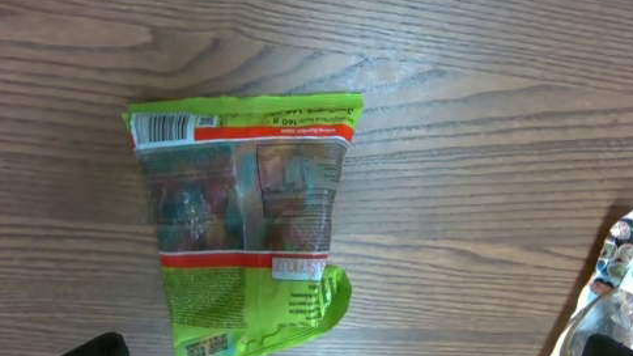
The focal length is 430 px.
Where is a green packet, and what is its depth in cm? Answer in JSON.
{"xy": [238, 155], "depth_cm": 24.5}
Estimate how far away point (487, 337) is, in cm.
34.0
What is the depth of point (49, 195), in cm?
26.6
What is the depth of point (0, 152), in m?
0.26
